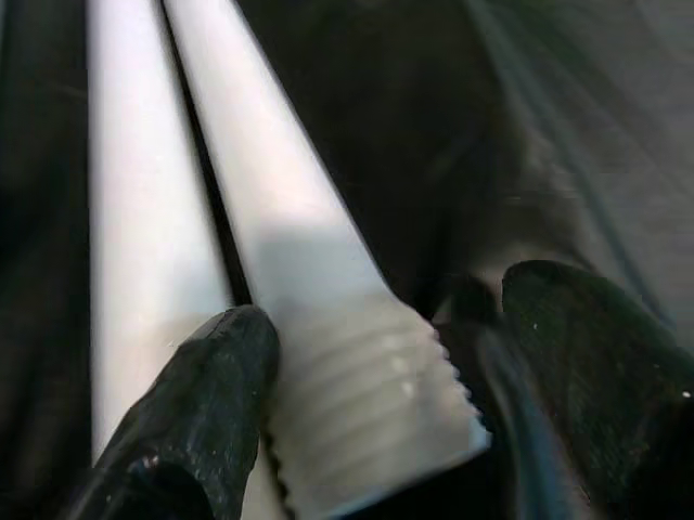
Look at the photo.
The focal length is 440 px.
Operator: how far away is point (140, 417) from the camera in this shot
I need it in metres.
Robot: 0.062 m.
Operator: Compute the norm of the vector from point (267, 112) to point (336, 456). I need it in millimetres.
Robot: 110 mm.
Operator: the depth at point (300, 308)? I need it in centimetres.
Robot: 10.7 cm.
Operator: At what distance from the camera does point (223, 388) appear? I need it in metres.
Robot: 0.070 m.
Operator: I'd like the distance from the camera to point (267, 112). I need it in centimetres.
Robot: 14.9 cm.
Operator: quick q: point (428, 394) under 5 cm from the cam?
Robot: Nope.
